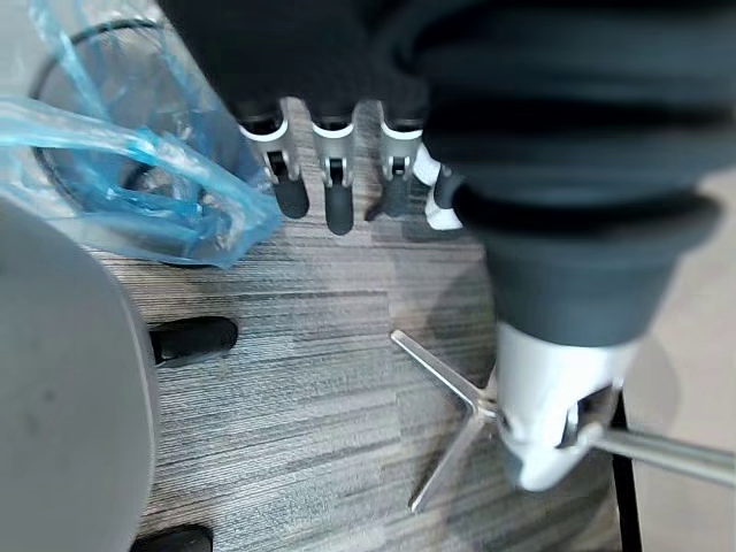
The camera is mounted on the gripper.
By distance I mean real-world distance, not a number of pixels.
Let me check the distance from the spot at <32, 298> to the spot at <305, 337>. 49.6 cm.
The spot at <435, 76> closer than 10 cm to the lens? Yes.
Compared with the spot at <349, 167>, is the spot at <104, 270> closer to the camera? No.
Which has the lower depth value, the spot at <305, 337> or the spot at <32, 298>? The spot at <32, 298>.
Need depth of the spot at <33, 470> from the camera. 11.2 cm.
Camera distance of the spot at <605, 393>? 6.9 cm.
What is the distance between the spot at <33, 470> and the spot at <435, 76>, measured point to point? 16.5 cm.
